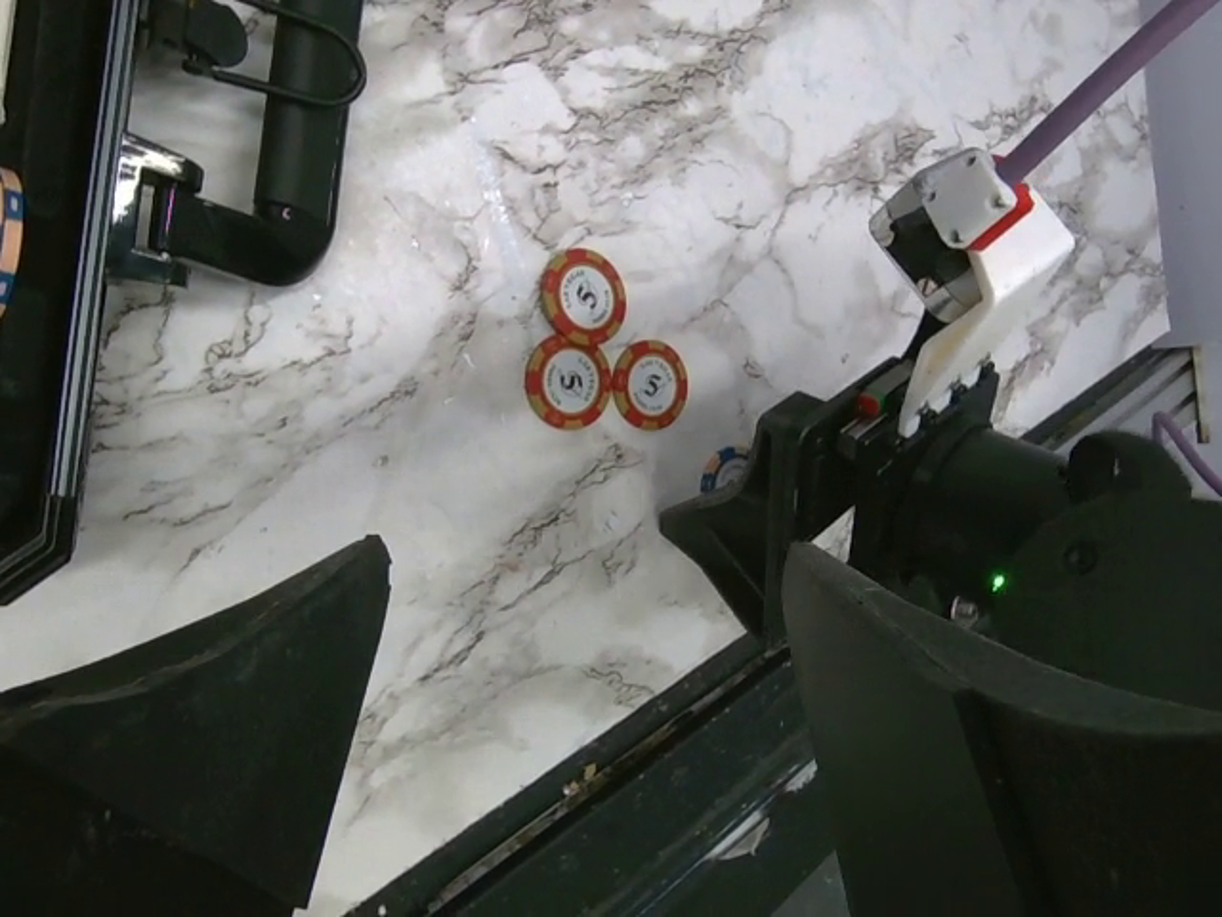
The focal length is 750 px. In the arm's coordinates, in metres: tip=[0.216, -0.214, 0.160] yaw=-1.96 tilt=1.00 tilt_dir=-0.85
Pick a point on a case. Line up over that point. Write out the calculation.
Case: at (35, 421)
Where the gripper would land: (370, 512)
Offset right in the picture: about -0.094 m
Offset up in the picture: about 0.029 m
Picture right, in the arm's axes = (cos(yaw), sin(yaw)) = (cos(-1.96), sin(-1.96)) = (-0.379, -0.925)
Picture up, in the arm's axes = (-sin(yaw), cos(yaw)) = (0.925, -0.379)
Move = offset right * picture right + offset up * picture up = -0.094 * (-0.379, -0.925) + 0.029 * (0.925, -0.379) = (0.062, 0.076) m
New position = tip + move = (0.216, -0.214) + (0.062, 0.076) = (0.278, -0.138) m
Distance to move = sqrt(0.062^2 + 0.076^2) = 0.098 m
Lined up before moving (within 0.02 m)? 0.098 >= 0.02, so no
